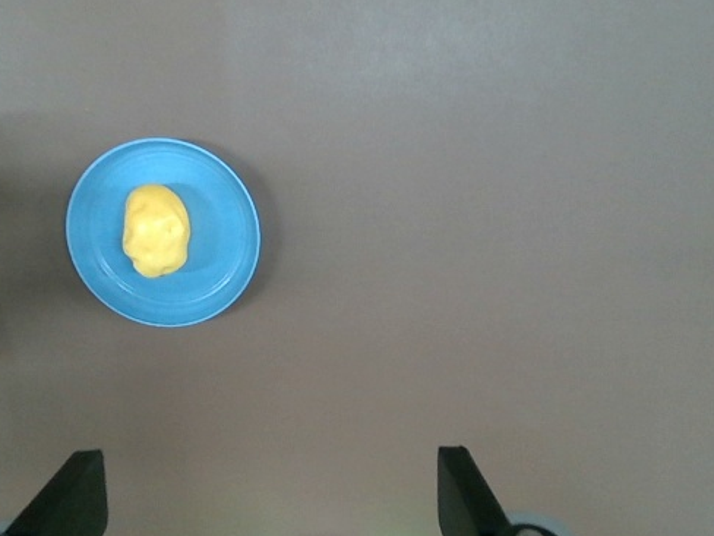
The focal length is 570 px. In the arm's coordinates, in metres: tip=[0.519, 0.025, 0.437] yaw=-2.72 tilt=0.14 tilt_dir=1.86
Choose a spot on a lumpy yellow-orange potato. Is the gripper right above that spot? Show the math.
Lumpy yellow-orange potato: pixel (157, 230)
Spot straight below the gripper: (303, 198)
Offset right in the image ≈ -0.141 m
Offset up in the image ≈ -0.020 m
Image right, in the arm's axes = (cos(yaw), sin(yaw)) = (cos(-2.72), sin(-2.72)) = (-0.912, -0.409)
Image up, in the arm's axes = (-sin(yaw), cos(yaw)) = (0.409, -0.912)
Move = offset right × image right + offset up × image up = -0.141 × (-0.912, -0.409) + (-0.020) × (0.409, -0.912) = (0.120, 0.076) m
New position = tip + move = (0.519, 0.025) + (0.120, 0.076) = (0.639, 0.101) m
Length of the move = √(0.120² + 0.076²) = 0.142 m
Lined up (within 0.02 m)? 0.142 ≥ 0.02, so no
